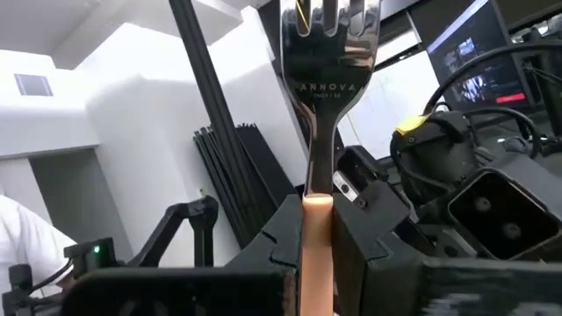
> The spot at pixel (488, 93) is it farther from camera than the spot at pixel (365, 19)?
Yes
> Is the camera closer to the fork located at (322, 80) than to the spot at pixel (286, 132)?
Yes
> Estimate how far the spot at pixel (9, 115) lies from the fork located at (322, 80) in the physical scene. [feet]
11.0 feet
